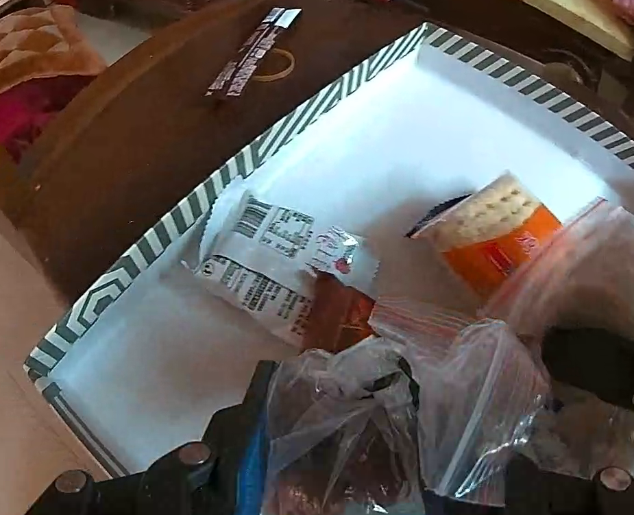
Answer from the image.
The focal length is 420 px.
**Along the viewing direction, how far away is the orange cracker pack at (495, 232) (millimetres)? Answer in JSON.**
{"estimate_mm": 170}

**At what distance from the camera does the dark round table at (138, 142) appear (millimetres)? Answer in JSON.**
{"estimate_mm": 246}

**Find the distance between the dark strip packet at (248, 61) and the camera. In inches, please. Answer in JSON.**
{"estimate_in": 10.7}

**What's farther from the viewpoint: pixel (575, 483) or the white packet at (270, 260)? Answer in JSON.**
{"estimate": "white packet at (270, 260)"}

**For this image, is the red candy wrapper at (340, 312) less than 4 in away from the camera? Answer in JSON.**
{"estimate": false}

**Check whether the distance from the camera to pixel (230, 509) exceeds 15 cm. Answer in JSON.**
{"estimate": false}

